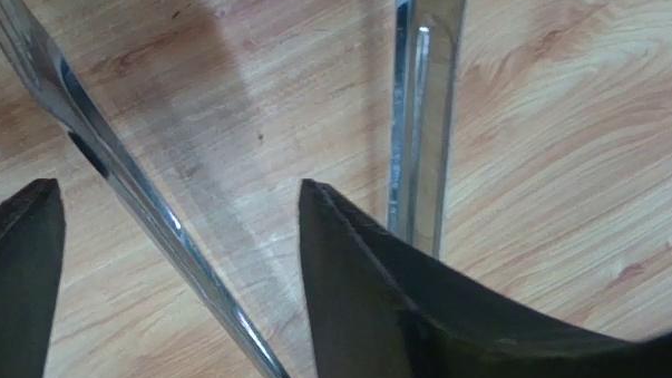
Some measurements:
the point at (587, 178) distance from lens:
0.24 m.
camera-to-point at (396, 299) distance:
0.09 m.
measured distance the point at (668, 129) to the point at (396, 299):
0.19 m.
the point at (668, 129) z distance from camera:
0.25 m.
the point at (455, 329) to the point at (469, 107) straight line:
0.13 m.
distant one of the point at (469, 107), the point at (455, 329):
The point at (469, 107).
viewer distance to the point at (549, 356):
0.05 m.
viewer distance to the point at (280, 272):
0.20 m.
